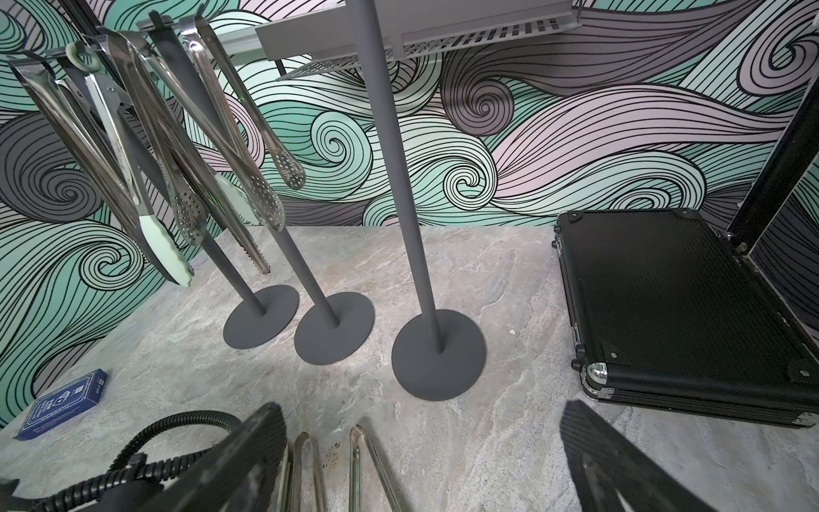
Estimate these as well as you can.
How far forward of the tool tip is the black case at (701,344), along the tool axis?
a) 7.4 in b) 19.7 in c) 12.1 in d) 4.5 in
a)
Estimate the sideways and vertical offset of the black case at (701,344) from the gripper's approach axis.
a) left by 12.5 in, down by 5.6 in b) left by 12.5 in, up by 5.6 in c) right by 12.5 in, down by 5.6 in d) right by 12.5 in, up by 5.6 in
c)
